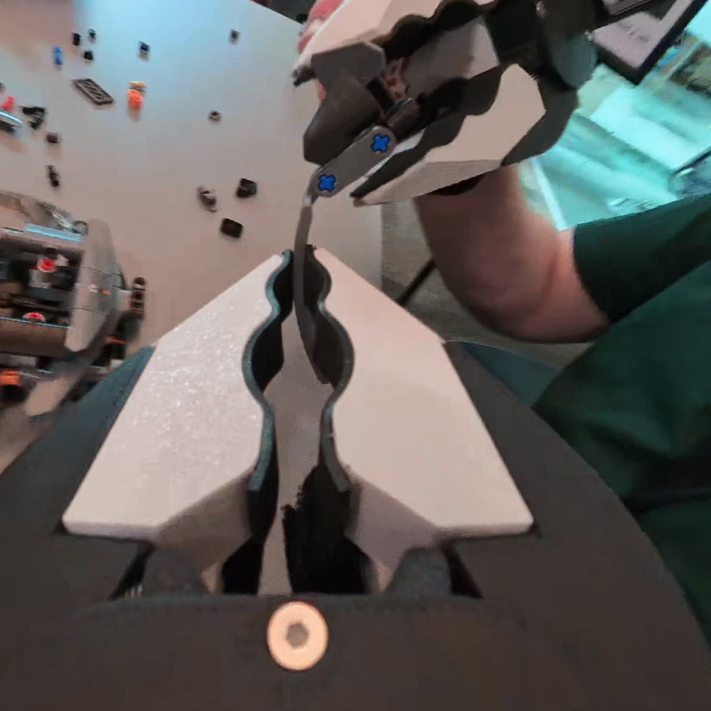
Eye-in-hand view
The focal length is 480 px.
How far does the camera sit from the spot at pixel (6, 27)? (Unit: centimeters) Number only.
34.4
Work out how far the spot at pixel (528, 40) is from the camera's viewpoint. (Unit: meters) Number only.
0.189
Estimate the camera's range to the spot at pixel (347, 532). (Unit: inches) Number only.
3.1
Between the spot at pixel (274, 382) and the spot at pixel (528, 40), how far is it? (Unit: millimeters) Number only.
202
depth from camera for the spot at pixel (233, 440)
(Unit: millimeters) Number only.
75
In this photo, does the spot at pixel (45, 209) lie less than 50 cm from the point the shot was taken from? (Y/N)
Y.
